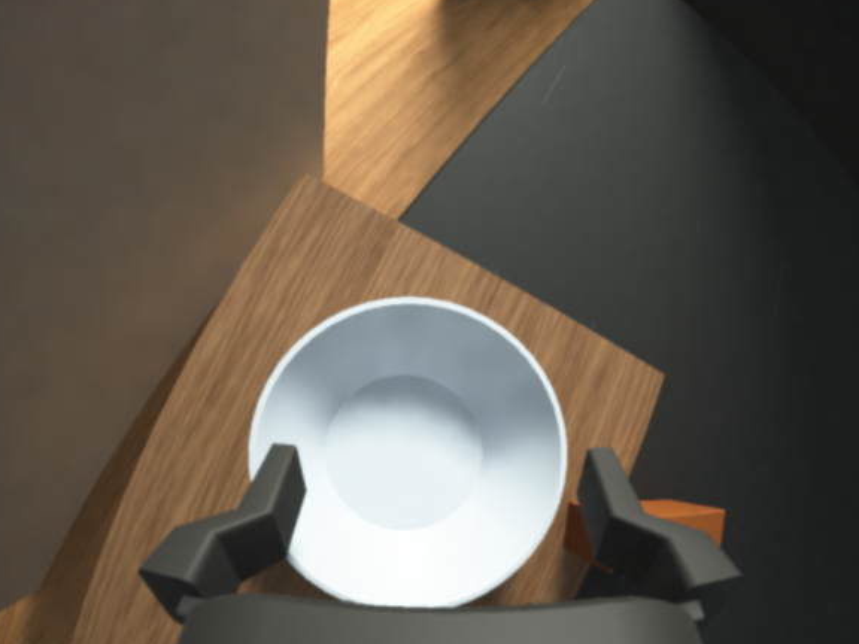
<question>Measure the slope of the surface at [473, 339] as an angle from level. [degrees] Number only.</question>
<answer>48</answer>
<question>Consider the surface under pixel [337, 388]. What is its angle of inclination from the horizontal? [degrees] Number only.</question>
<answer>44</answer>
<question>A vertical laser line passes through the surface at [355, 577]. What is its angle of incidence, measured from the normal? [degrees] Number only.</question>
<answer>48</answer>
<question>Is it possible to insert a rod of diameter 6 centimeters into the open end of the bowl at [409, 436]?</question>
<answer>yes</answer>
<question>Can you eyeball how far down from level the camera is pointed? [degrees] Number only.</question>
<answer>74</answer>
